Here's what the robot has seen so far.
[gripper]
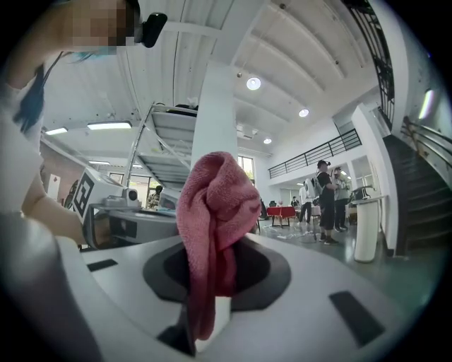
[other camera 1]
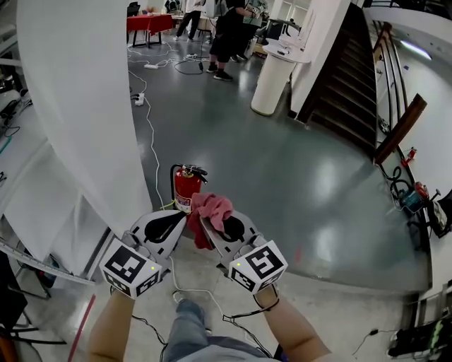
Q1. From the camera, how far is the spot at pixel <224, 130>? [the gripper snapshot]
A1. 1.9 ft

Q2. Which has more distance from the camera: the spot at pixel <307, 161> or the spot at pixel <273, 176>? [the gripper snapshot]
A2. the spot at pixel <273, 176>

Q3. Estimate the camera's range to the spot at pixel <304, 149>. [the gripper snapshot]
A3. 16.6 ft

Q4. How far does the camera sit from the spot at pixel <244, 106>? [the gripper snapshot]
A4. 15.5 ft

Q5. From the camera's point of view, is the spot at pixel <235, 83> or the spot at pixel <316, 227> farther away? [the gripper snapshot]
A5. the spot at pixel <235, 83>

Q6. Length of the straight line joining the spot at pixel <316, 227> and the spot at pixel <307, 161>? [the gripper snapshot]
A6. 12.9 ft

